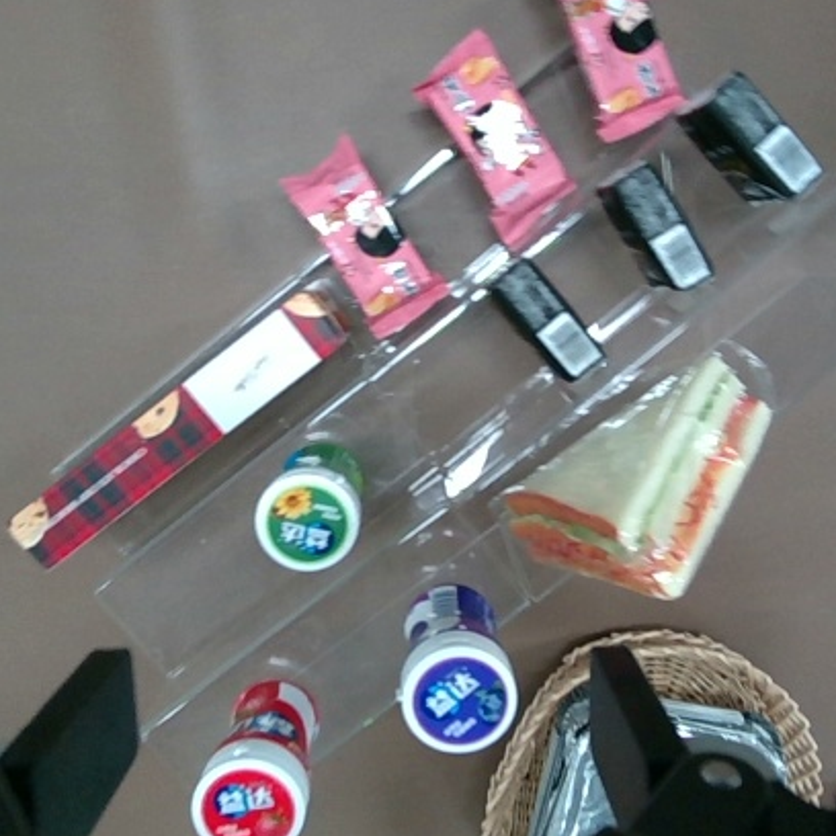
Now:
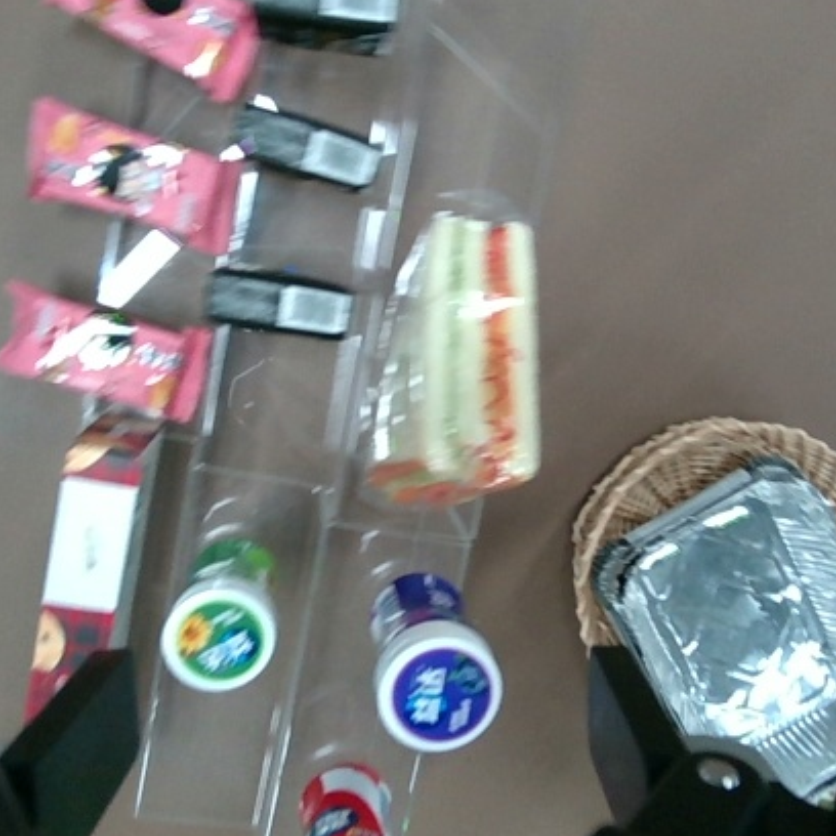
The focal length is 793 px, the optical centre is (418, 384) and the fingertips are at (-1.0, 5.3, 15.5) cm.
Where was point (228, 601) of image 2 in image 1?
[339, 501]
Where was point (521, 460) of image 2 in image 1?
[676, 582]
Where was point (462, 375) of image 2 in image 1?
[673, 486]
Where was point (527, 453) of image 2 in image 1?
[682, 581]
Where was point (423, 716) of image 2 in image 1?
[434, 705]
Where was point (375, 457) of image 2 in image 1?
[532, 487]
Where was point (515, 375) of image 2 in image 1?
[706, 516]
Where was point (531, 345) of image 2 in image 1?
[727, 503]
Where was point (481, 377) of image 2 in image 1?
[686, 499]
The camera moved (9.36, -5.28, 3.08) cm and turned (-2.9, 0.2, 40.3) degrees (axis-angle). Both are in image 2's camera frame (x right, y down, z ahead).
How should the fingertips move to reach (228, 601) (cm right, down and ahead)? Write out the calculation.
In image 1: (339, 501)
Lens distortion: small
Corrected for the turn = (339, 501) rotated by (2.9, -0.2, -40.3) degrees = (417, 487)
Shift in x = 417 - 228 = 189 px
Pixels from centre = 417 - 418 = -1 px
Depth = (focal length * move right - pixels from centre * move ahead) / shift = (793 * 9.36 - (-1) * 3.08) / 189 = (7422.48 - (-3.08)) / 189 = 7425.56 / 189 = 39.3 cm
Right of the camera = (x - centre x) * depth / focal length = (228 - 418) * 39.3 / 793 = -9.4 cm
Down from the camera = (y - centre y) * depth / focal length = (601 - 384) * 39.3 / 793 = 10.8 cm
From the fingertips = (right, down, depth) - fingertips = (-9.4, 10.8, 39.3) - (-1.0, 5.3, 15.5) = (-8.4, 5.5, 23.8) cm
Between the fingers? no
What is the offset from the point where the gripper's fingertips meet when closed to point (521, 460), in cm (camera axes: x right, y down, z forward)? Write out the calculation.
In image 1: (676, 582)
Lens distortion: small
Corrected for the turn = (676, 582) rotated by (2.9, -0.2, -40.3) degrees = (725, 332)
Shift in x = 725 - 521 = 204 px
Pixels from centre = 725 - 418 = 307 px
Depth = (focal length * move right - pixels from centre * move ahead) / shift = (793 * 9.36 - 307 * 3.08) / 204 = (7422.48 - 945.56) / 204 = 6476.92 / 204 = 31.7 cm
Right of the camera = (x - centre x) * depth / focal length = (521 - 418) * 31.7 / 793 = 4.1 cm
Down from the camera = (y - centre y) * depth / focal length = (460 - 384) * 31.7 / 793 = 3.0 cm
From the fingertips = (right, down, depth) - fingertips = (4.1, 3.0, 31.7) - (-1.0, 5.3, 15.5) = (5.1, -2.3, 16.2) cm
Between the fingers? no
